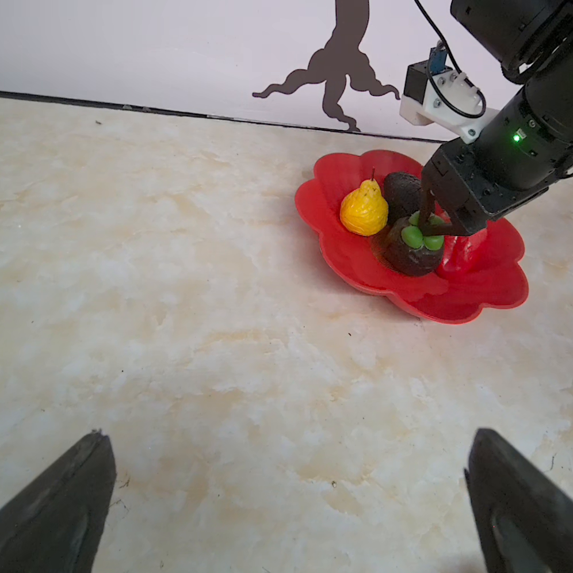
1. Could you tell me the width of the dark green-capped fruit at pixel [412, 252] in centimetres? Leave out the unit.
5.9
2. Could you estimate how far the fruit bowl is from the camera in centimetres? Leave out the unit.
41.4
3. What's the distance from my viewpoint to the dark green-capped fruit at pixel [412, 252] in centimetres? Leave out the unit.
39.1
4. How far do you reckon the dark green-capped fruit at pixel [412, 252] is from the fruit bowl at pixel [477, 278] in centimetres? Leave out the unit.
8.5
